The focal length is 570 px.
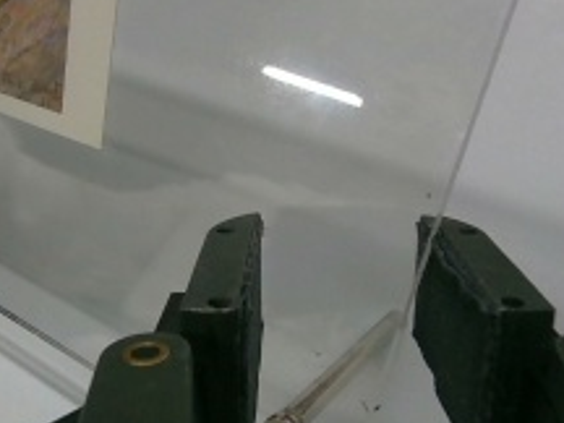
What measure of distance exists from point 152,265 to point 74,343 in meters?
0.034

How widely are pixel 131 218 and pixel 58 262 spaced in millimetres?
29

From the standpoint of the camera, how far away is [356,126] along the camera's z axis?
0.214 meters

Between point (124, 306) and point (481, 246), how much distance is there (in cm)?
12.6

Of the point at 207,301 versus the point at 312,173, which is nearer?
the point at 207,301

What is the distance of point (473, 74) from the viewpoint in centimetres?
22.5

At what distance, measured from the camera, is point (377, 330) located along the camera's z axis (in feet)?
0.529

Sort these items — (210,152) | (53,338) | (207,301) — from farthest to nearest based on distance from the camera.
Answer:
(210,152) > (53,338) > (207,301)

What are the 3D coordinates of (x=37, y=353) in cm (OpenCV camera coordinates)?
(-7.4, 4.4, 17.3)

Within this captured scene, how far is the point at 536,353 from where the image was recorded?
73 millimetres

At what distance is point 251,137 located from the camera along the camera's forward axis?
21.7cm

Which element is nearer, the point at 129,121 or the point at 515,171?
the point at 515,171

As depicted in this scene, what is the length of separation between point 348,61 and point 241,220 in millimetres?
140

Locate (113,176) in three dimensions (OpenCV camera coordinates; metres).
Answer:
(-0.063, -0.013, 0.215)

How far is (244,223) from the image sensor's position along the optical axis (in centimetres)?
10.7

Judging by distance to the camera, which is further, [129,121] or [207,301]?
[129,121]

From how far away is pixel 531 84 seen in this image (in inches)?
8.79

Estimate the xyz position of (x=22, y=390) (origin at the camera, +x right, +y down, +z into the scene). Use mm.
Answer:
(-76, 52, 165)

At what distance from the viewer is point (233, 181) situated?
8.14 inches

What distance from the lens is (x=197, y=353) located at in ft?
0.248

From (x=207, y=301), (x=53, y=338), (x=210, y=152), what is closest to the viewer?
(x=207, y=301)
